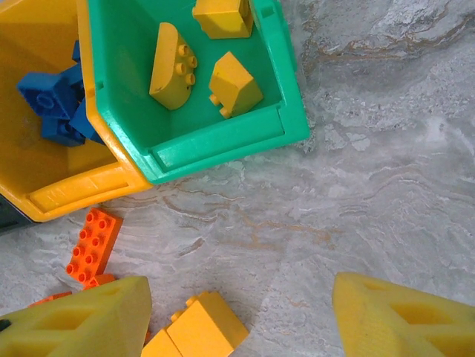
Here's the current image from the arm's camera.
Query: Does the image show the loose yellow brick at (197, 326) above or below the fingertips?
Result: below
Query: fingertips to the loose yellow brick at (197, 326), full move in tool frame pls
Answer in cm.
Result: left by 2.7 centimeters, down by 9.4 centimeters, forward by 5.8 centimeters
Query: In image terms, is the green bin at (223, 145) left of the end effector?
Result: yes
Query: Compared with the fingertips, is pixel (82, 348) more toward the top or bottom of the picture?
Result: bottom
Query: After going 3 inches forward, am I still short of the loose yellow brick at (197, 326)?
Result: no
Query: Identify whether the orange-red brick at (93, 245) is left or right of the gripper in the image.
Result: left
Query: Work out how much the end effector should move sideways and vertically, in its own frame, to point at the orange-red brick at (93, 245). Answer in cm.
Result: left by 12.5 centimeters, down by 8.5 centimeters
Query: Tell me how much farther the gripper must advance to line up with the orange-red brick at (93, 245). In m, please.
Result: 0.130 meters
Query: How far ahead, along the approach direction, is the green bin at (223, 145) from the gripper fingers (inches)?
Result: 4.6 inches
